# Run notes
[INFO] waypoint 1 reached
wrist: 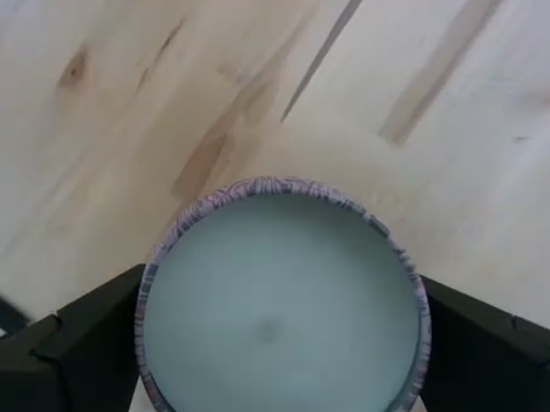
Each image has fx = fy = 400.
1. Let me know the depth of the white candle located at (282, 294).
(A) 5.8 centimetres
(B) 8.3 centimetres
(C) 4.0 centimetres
B
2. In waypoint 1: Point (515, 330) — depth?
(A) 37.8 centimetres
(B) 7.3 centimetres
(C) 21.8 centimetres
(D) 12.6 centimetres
B
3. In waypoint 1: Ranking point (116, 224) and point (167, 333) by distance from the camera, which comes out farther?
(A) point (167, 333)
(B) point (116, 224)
B
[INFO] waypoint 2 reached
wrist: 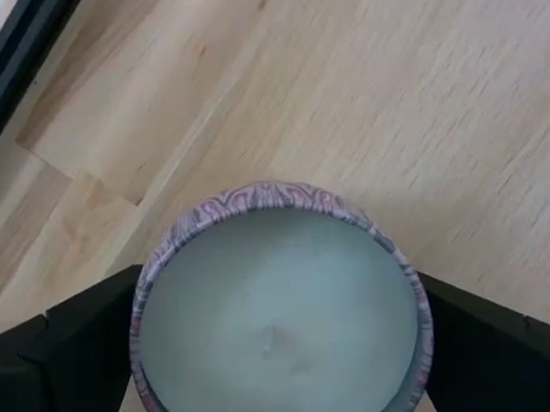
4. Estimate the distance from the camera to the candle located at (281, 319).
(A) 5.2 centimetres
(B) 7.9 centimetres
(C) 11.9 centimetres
B
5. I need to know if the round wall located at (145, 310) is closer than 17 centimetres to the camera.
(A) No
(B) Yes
B
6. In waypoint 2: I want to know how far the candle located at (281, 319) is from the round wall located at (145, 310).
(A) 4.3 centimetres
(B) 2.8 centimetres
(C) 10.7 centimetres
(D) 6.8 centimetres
B
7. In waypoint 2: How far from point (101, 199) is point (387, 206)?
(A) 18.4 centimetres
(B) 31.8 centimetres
A
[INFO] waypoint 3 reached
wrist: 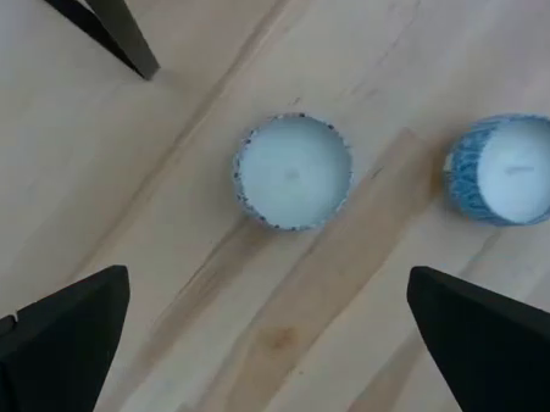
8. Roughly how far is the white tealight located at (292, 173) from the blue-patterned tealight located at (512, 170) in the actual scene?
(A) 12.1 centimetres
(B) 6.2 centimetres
A
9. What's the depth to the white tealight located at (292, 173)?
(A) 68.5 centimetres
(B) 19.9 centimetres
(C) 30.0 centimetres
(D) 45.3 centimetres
B
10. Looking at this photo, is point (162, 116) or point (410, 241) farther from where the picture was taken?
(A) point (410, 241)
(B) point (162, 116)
A
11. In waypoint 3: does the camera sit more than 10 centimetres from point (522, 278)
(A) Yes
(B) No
A
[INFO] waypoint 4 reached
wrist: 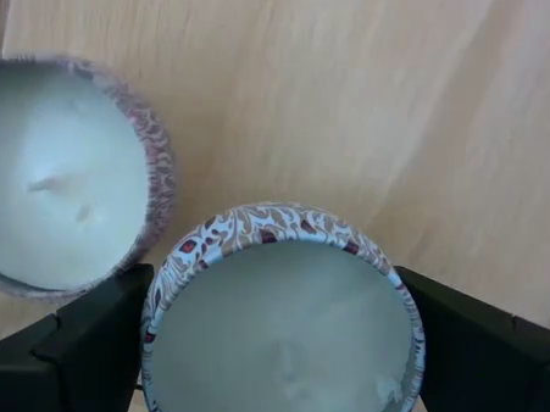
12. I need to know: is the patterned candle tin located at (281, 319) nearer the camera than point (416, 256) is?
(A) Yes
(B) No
A
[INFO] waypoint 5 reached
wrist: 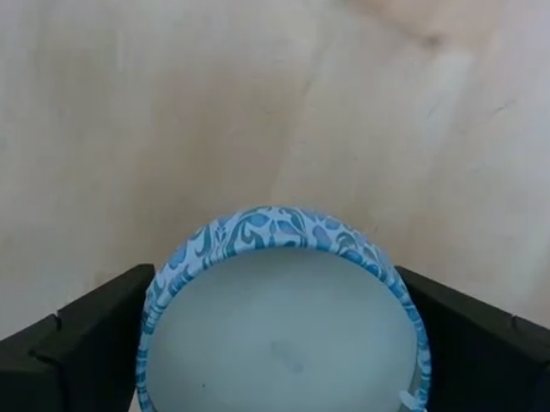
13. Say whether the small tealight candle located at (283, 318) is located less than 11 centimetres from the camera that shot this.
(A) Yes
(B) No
A
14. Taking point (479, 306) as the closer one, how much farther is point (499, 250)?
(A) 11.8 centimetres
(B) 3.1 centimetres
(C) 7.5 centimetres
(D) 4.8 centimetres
D
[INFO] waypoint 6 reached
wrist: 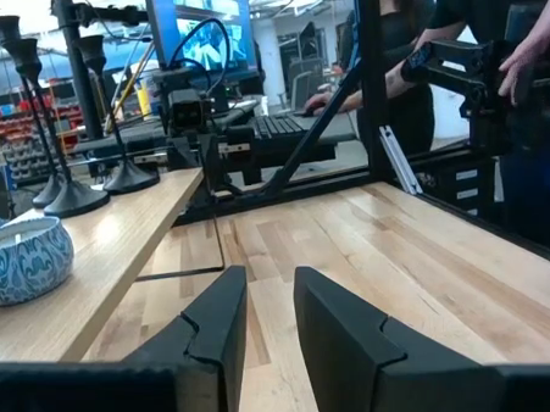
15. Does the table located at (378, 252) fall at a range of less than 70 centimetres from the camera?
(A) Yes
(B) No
A
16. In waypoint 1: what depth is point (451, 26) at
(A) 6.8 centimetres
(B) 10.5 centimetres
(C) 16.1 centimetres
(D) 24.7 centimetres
C
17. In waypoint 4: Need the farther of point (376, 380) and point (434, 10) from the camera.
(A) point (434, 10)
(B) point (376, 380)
A
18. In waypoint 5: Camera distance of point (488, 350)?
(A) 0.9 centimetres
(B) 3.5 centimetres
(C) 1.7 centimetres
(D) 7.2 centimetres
D
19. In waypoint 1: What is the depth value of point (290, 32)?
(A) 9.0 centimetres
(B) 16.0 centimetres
B
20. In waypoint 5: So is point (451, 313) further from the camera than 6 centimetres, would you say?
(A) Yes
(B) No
A
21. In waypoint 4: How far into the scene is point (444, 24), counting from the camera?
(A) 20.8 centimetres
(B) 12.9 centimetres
B
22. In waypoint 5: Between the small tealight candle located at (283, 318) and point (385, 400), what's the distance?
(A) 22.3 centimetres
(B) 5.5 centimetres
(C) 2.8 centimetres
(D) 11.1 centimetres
C
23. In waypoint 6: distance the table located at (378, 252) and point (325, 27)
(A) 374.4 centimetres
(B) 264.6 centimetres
A
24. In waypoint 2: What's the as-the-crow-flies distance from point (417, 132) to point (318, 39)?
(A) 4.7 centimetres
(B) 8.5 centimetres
B
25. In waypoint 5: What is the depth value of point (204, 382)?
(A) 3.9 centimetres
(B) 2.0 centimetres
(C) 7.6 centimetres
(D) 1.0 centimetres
C
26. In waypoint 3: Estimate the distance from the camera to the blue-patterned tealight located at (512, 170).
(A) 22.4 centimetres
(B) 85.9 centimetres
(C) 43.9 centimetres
A
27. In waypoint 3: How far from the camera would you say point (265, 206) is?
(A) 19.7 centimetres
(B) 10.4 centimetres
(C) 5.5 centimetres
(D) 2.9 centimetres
A
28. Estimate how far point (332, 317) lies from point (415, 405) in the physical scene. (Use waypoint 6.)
2.8 centimetres
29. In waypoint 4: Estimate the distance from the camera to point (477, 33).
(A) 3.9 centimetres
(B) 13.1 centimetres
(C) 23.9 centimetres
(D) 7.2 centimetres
B
